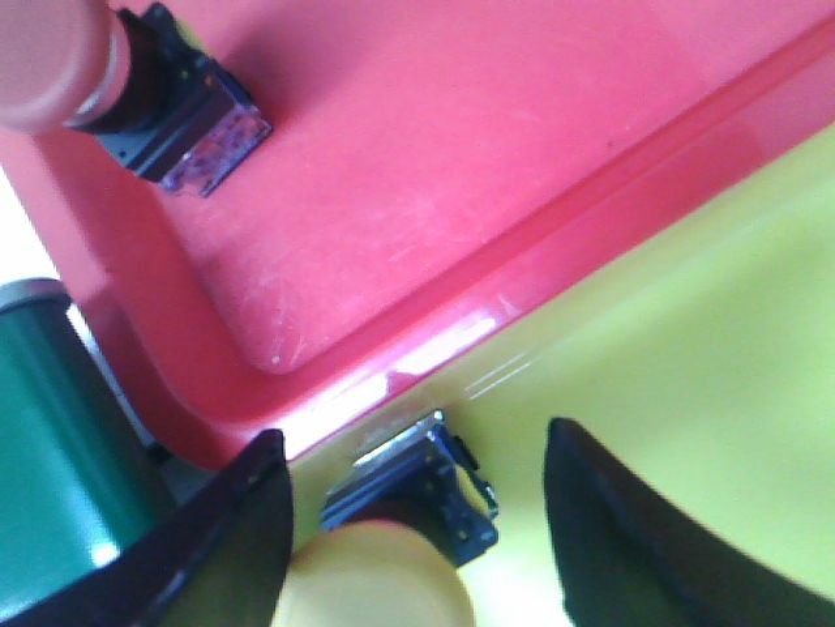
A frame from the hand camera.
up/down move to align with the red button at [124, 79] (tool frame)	0.066m up
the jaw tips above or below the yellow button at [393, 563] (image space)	Above
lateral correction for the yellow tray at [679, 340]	Right
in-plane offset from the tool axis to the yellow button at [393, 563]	0.006m left, 0.008m down
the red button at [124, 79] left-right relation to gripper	Left
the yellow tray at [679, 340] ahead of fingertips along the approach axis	0.065m
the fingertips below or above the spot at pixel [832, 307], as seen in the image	Below
